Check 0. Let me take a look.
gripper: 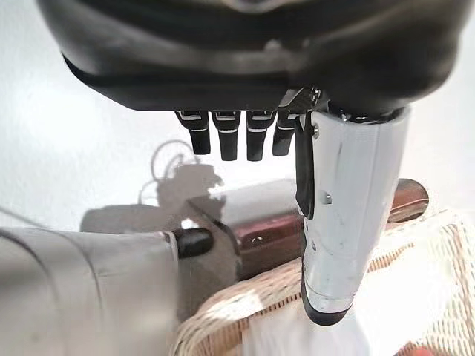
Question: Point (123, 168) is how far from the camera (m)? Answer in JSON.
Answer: {"result_m": 0.369}

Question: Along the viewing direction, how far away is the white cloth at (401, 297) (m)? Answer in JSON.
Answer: {"result_m": 0.187}

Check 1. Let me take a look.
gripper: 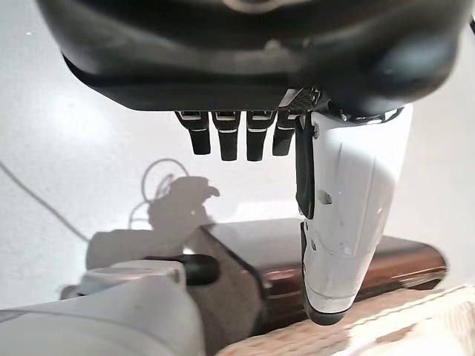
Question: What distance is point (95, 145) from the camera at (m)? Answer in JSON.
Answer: {"result_m": 0.372}

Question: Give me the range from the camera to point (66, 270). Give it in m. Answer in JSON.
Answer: {"result_m": 0.336}

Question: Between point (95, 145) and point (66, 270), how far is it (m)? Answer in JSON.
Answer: {"result_m": 0.185}

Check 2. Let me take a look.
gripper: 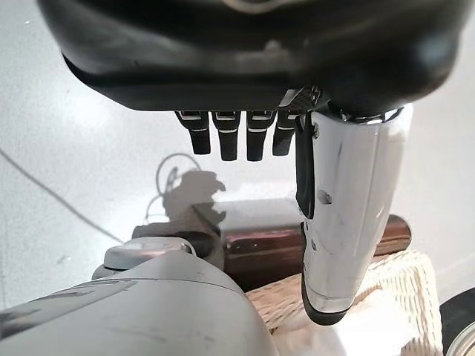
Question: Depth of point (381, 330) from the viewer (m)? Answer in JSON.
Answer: {"result_m": 0.208}

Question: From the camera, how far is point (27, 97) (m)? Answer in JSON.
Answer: {"result_m": 0.380}

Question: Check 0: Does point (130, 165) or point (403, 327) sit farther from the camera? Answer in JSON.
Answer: {"result": "point (130, 165)"}

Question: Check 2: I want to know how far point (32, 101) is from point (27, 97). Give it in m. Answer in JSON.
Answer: {"result_m": 0.010}

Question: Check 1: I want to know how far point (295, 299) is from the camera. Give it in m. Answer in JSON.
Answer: {"result_m": 0.201}

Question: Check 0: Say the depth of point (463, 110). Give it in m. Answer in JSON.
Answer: {"result_m": 0.572}

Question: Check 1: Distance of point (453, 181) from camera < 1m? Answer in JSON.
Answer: {"result": true}

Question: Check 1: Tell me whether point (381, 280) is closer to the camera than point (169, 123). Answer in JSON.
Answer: {"result": true}

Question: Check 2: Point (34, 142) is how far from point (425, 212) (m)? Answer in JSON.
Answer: {"result_m": 0.724}

